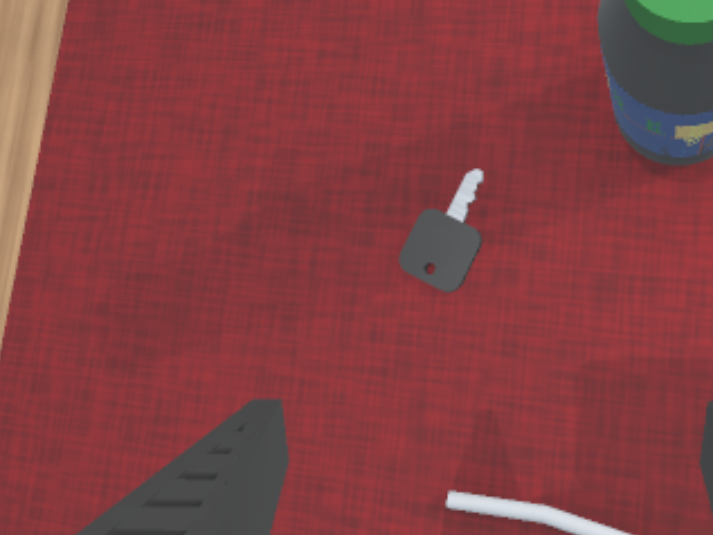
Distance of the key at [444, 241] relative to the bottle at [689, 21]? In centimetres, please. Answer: They're about 14.1 centimetres apart.
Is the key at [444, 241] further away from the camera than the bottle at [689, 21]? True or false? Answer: true
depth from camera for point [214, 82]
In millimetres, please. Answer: I'd estimate 316 millimetres.
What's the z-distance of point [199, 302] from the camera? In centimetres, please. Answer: I'd say 31.1 centimetres.
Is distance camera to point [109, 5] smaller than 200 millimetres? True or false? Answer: false
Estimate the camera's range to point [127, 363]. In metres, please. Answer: Point [127, 363] sits about 0.320 metres away.
